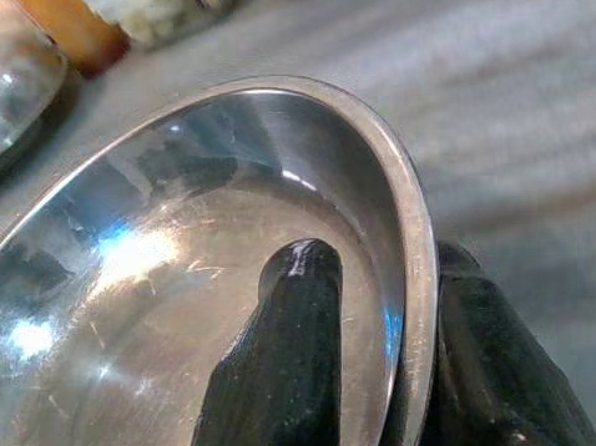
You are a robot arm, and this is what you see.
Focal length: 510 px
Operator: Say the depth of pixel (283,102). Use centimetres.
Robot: About 13.4 cm from the camera.
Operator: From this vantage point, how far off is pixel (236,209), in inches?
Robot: Approximately 6.6 in.
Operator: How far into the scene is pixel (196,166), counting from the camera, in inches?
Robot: Maybe 6.7 in.
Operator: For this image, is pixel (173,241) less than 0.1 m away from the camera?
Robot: no
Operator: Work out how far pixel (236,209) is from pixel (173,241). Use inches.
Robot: 1.0 in or so.
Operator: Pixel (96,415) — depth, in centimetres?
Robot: Looks like 15.6 cm.
